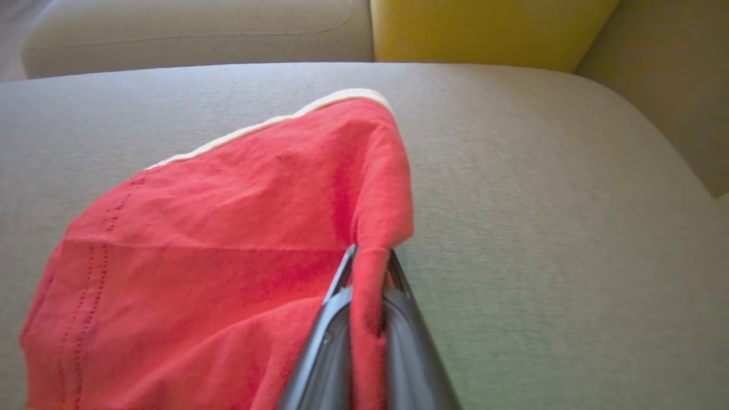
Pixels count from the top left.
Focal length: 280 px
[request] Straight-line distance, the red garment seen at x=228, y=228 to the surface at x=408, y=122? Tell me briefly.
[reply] Somewhere around 18.8 centimetres.
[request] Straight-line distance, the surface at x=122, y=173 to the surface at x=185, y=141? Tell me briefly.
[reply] Somewhere around 5.6 centimetres.
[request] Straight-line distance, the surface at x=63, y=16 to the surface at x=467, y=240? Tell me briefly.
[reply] Somewhere around 63.5 centimetres.
